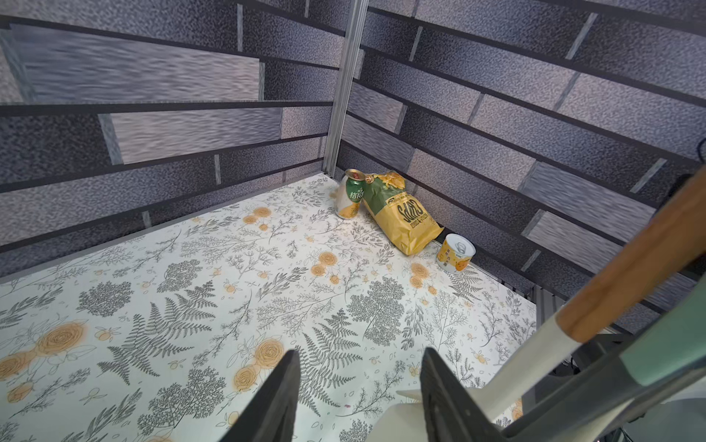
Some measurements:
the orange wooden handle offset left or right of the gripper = Right 117 mm
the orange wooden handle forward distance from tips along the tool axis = 22 mm
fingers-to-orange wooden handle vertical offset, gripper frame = Up 33 mm
